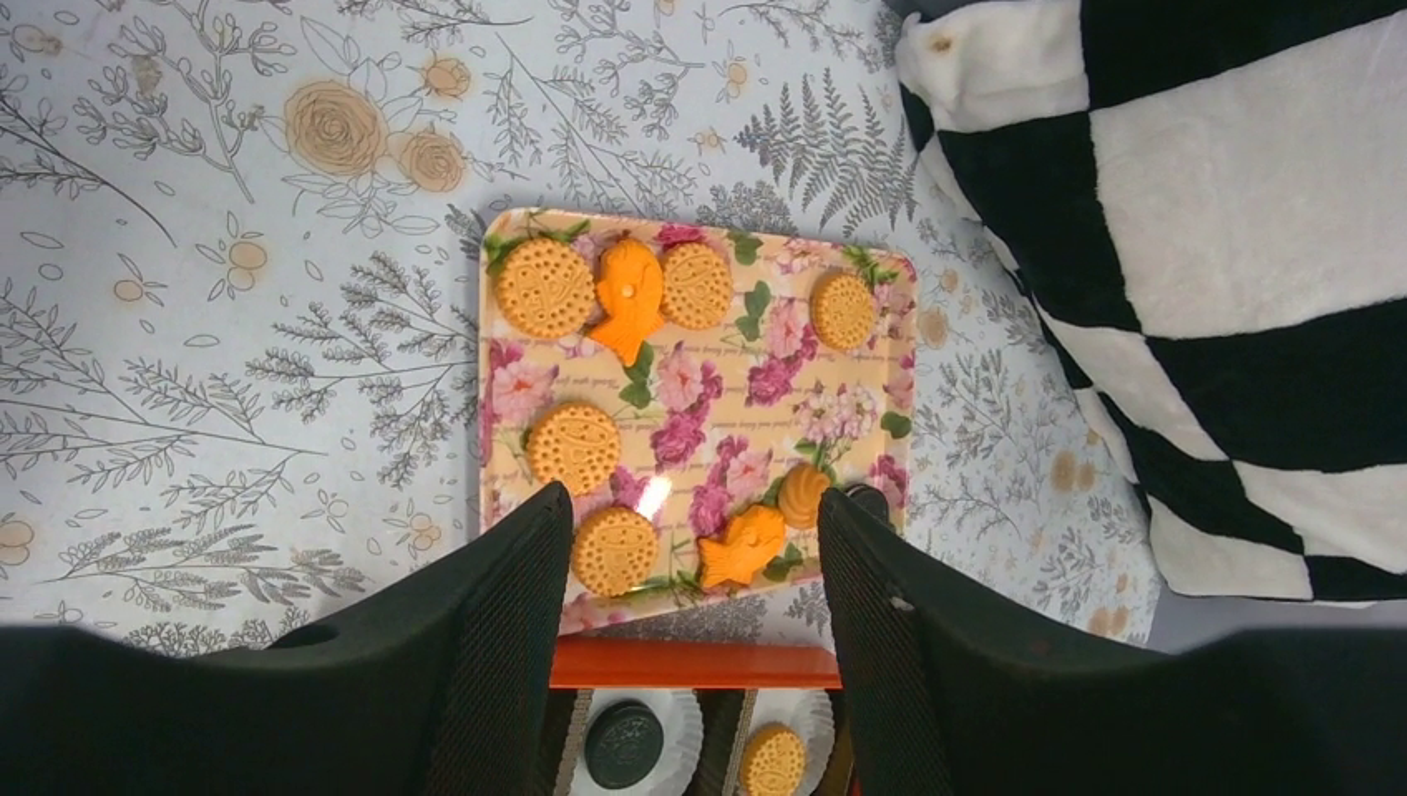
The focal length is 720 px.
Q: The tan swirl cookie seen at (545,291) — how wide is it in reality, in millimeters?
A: 46
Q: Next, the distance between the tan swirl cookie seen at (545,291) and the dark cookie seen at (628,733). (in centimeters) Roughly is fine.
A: 24
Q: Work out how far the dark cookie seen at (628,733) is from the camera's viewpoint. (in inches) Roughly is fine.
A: 15
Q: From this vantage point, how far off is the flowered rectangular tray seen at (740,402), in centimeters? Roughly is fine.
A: 43
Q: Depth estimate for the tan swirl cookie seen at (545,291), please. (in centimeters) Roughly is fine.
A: 35
